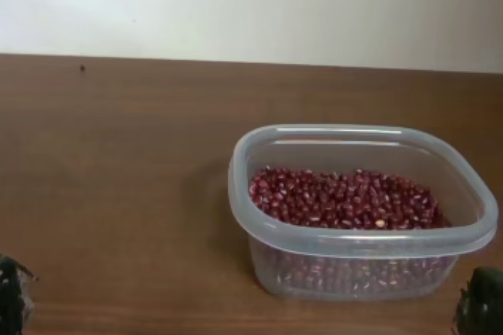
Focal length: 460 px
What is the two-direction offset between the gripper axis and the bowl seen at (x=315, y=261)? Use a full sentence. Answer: The alignment correction needed for the bowl seen at (x=315, y=261) in the gripper's own frame is 0.039 m right and 0.117 m down.
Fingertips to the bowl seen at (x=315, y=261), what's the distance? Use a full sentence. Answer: From the end effector fingertips to the bowl seen at (x=315, y=261) it is 0.184 m.
